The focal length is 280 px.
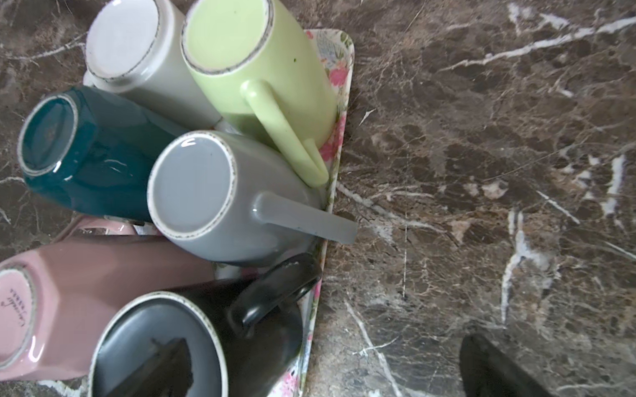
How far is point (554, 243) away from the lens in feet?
0.595

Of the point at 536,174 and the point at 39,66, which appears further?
the point at 39,66

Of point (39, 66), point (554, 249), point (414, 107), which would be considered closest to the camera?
point (554, 249)

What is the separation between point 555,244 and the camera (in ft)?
0.593

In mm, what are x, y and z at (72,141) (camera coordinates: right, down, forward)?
(-132, -29, 155)

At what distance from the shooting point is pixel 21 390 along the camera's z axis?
292mm

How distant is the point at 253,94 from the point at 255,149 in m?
0.028

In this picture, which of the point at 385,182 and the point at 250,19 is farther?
the point at 385,182

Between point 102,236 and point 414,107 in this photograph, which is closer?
point 102,236

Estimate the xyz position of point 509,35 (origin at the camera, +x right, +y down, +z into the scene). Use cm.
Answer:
(14.9, -11.9, 21.1)

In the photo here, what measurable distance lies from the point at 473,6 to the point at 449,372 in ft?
0.859

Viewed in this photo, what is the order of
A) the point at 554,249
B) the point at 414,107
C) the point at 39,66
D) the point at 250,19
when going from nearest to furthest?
1. the point at 250,19
2. the point at 554,249
3. the point at 414,107
4. the point at 39,66

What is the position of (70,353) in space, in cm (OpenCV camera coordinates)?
(-13.4, 7.9, 15.9)

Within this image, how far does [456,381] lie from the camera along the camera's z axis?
0.608ft

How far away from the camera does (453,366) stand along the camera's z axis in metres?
0.187

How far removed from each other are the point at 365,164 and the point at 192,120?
15.7 cm

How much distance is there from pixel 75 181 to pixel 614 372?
32.8 cm

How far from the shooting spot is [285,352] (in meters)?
0.182

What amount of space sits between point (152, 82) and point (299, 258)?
0.162m

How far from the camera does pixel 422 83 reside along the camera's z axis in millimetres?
224

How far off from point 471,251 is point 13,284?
27.0cm

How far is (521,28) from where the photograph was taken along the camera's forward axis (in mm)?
209

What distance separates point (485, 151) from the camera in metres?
0.202
